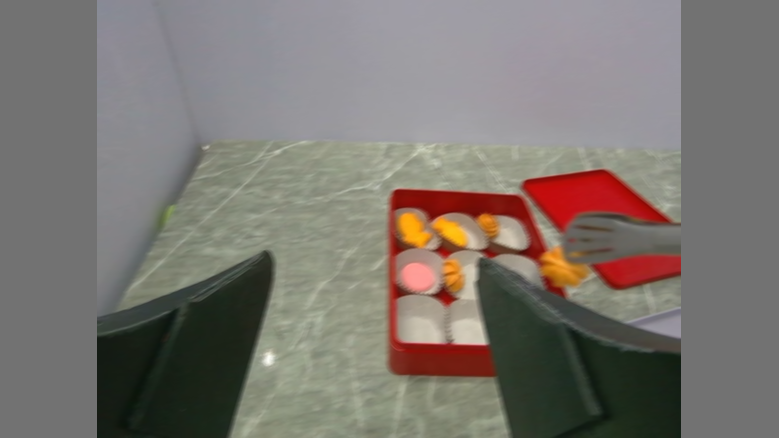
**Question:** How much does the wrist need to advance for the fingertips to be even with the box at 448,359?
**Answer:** 41 millimeters

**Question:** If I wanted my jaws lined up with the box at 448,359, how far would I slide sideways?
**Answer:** Right by 67 millimeters

